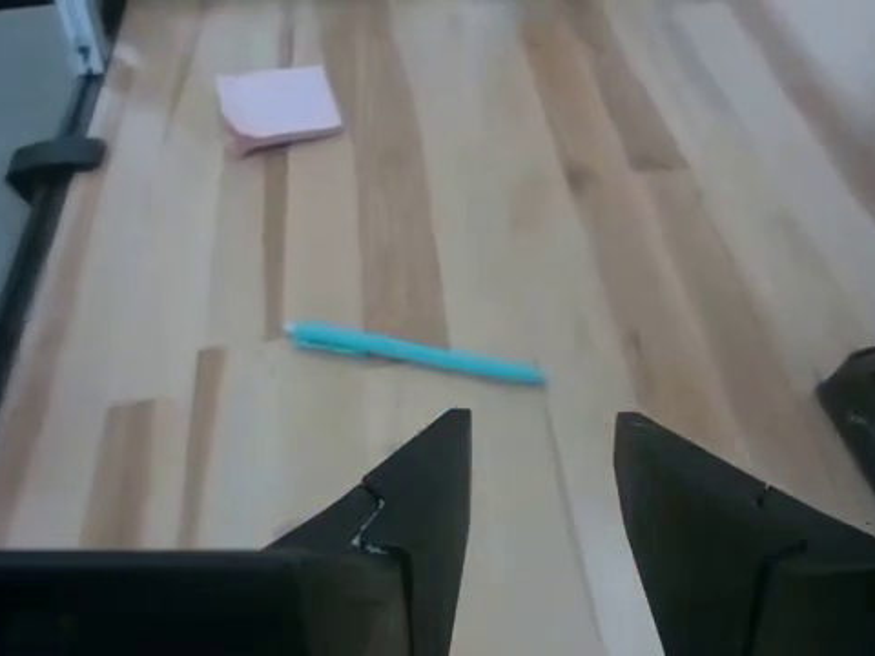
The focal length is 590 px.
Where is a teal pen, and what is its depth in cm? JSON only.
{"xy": [314, 336], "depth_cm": 30.9}
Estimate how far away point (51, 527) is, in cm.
26.3
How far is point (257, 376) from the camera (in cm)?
30.3
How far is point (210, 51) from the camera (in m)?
0.456
